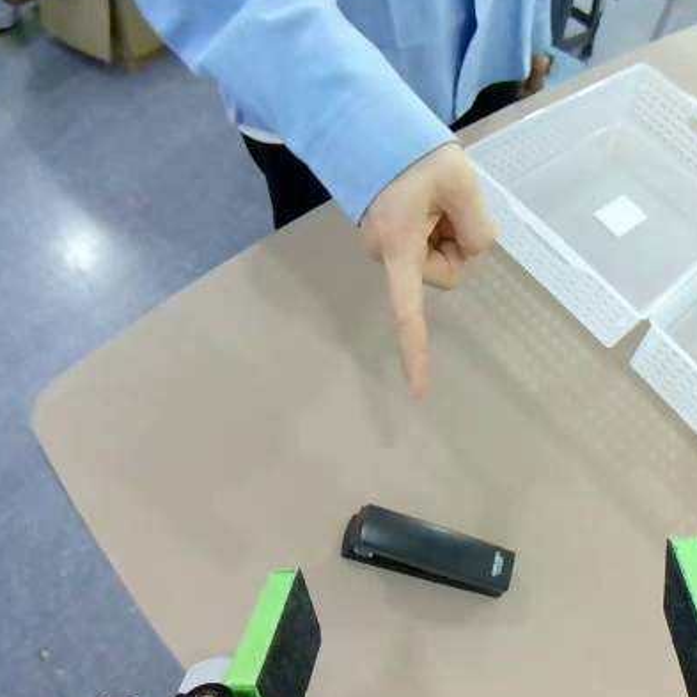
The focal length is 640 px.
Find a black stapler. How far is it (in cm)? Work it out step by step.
Pixel: (430, 550)
Endpoints: (345, 527), (511, 572)
Size in the image = √((511 − 345)² + (572 − 527)²) = 172 px
Actual size ≈ 11.7 cm
Distance from the camera = focal length × actual size ÷ size in the image = 640 × 11.7 ÷ 172 = 43.5 cm
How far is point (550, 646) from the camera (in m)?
0.443
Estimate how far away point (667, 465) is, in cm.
51.8
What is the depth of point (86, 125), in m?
1.761
